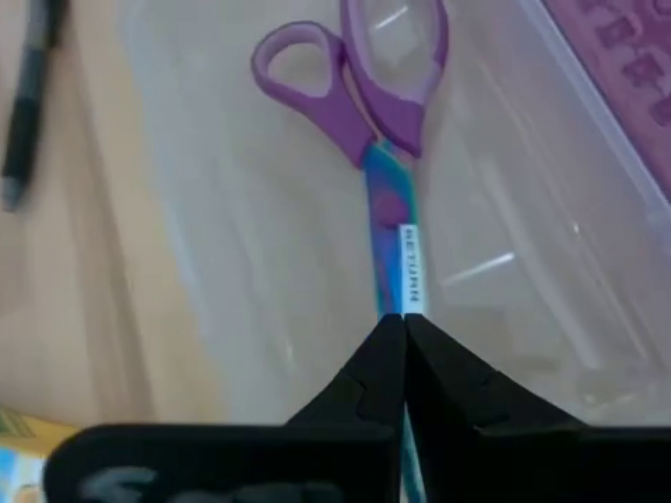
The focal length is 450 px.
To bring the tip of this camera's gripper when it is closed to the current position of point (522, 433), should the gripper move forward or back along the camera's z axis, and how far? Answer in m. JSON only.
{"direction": "back", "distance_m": 0.063}

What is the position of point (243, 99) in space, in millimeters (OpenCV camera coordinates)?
(-38, -63, 190)

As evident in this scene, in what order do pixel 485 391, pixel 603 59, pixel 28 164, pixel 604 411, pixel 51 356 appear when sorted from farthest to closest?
pixel 28 164 > pixel 51 356 > pixel 603 59 > pixel 604 411 > pixel 485 391

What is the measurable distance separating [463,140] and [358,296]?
67mm

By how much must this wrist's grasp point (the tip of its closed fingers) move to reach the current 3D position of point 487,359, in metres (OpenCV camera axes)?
(0.033, 0.016, 0.034)

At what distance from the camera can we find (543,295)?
0.14 m

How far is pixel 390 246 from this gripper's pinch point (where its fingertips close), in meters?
0.03

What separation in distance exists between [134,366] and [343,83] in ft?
0.44

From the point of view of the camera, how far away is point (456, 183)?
0.16m

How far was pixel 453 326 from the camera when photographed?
0.15 m

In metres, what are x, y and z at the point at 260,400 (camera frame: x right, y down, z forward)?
(-0.027, 0.053, 0.163)

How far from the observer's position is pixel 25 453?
0.501 ft

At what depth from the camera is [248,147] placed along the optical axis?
185 mm

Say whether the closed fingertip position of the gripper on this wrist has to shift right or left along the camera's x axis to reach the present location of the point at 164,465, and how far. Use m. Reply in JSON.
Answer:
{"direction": "left", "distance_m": 0.029}

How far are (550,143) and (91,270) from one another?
18.8 cm

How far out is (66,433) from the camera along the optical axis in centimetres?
17.6

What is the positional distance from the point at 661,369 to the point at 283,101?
0.15 meters

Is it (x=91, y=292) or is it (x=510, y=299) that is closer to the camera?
(x=510, y=299)

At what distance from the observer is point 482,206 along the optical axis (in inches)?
6.03

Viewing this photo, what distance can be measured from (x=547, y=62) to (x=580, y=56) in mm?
11

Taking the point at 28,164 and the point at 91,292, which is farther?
the point at 28,164

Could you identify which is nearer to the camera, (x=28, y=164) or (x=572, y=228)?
(x=572, y=228)

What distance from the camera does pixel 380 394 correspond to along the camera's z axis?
0.07 m

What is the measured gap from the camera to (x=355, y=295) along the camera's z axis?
16.0 cm

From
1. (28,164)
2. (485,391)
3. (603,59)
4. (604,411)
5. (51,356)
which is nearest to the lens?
(485,391)

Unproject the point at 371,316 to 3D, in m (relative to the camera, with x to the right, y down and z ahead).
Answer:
(0.013, 0.023, 0.157)

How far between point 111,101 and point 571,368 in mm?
219
